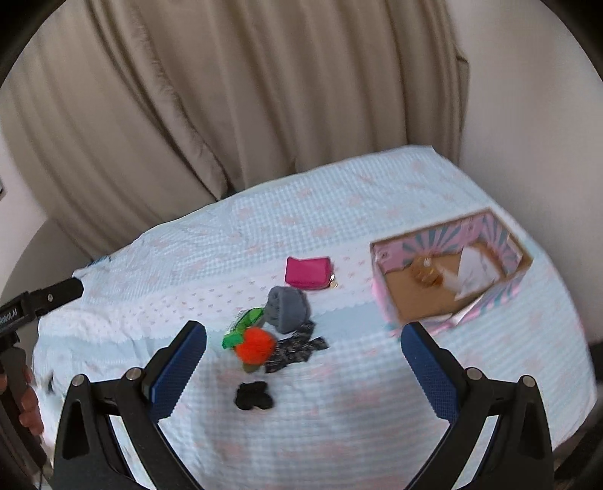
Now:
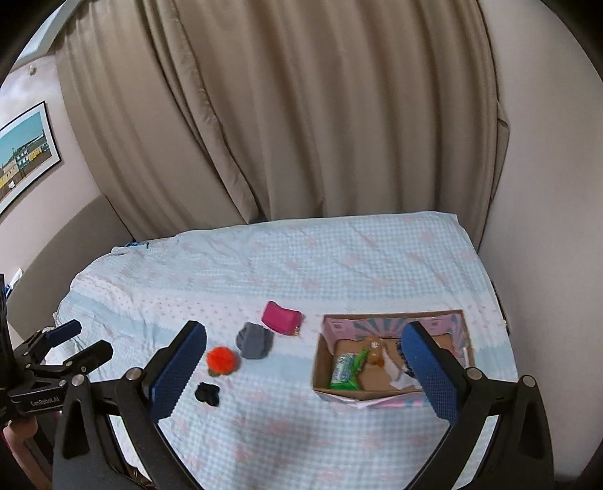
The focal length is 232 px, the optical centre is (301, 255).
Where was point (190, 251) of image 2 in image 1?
[162, 245]
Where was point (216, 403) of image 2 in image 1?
[271, 404]
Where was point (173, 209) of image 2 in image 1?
[131, 209]
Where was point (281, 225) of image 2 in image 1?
[262, 187]
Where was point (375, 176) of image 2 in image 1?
[347, 123]
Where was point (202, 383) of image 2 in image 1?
[242, 385]
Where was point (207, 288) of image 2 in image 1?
[198, 274]
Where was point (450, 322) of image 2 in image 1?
[482, 224]
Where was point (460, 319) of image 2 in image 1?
[491, 218]
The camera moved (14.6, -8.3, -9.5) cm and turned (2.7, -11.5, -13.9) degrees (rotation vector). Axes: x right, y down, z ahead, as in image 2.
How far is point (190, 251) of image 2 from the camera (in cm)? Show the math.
Same point in image 1: (162, 245)
Lens distortion: too large to triangulate
Depth ≈ 91.5 cm
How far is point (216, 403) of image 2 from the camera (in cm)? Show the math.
Same point in image 1: (271, 404)
Lens distortion: too large to triangulate
Depth ≈ 41.5 cm
